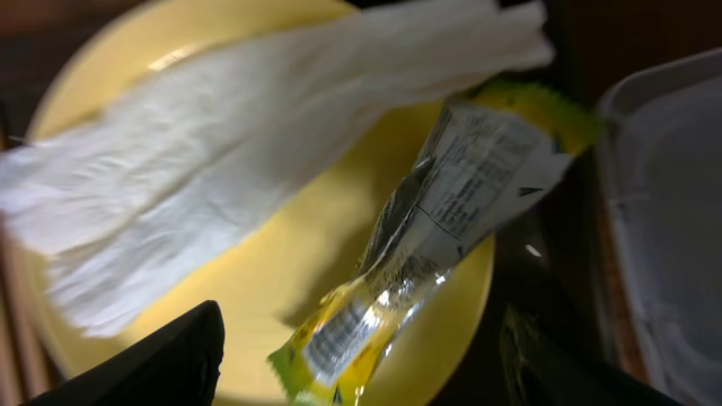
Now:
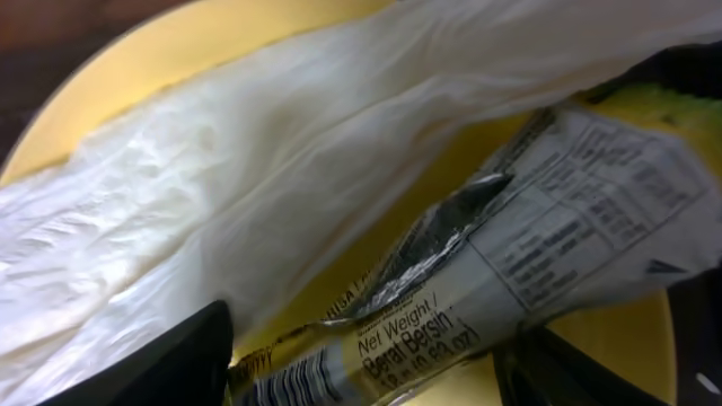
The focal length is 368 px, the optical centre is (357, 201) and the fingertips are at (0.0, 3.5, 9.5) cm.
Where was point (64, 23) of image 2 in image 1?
[58, 10]
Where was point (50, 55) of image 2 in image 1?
[49, 38]
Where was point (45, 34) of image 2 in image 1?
[42, 20]
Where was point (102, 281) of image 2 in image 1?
[128, 206]
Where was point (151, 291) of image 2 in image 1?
[166, 213]
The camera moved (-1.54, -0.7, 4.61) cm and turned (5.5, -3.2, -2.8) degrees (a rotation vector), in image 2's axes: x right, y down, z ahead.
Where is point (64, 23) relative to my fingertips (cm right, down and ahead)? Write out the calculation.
In image 1: (58, 10)
Lens distortion: small
Corrected for the turn = (58, 10) rotated by (-5.5, 3.2, 2.8) degrees = (110, 47)
Disparity in x = 110 − 64 = 46 px
Pixels from centre = 110 − 357 = -247 px
Depth = (focal length × move right − pixels from centre × move ahead) ÷ disparity = (368 × (-1.54) − (-247) × 4.61) ÷ 46 = (-566.72 − (-1138.67)) ÷ 46 = 571.95 ÷ 46 = 12.4 cm
Right of the camera ≈ -10.0 cm
Down from the camera ≈ -6.2 cm
From the fingertips = (right, down, depth) − fingertips = (-10.0, -6.2, 12.4) − (0.0, 3.5, 9.5) = (-10.0, -9.7, 2.9) cm
Is that point where the fingertips would close? no
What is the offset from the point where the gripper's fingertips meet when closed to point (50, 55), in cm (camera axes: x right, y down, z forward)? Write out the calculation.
In image 1: (49, 38)
Lens distortion: small
Corrected for the turn = (49, 38) rotated by (-5.5, 3.2, 2.8) degrees = (100, 71)
Disparity in x = 100 − 50 = 50 px
Pixels from centre = 100 − 357 = -257 px
Depth = (focal length × move right − pixels from centre × move ahead) ÷ disparity = (368 × (-1.54) − (-257) × 4.61) ÷ 50 = (-566.72 − (-1184.77)) ÷ 50 = 618.05 ÷ 50 = 12.4 cm
Right of the camera = (x − centre x) × depth ÷ focal length = (50 − 357) × 12.4 ÷ 368 = -10.3 cm
Down from the camera = (y − centre y) × depth ÷ focal length = (55 − 201) × 12.4 ÷ 368 = -4.9 cm
From the fingertips = (right, down, depth) − fingertips = (-10.3, -4.9, 12.4) − (0.0, 3.5, 9.5) = (-10.3, -8.4, 2.9) cm
Is that point where the fingertips would close? no
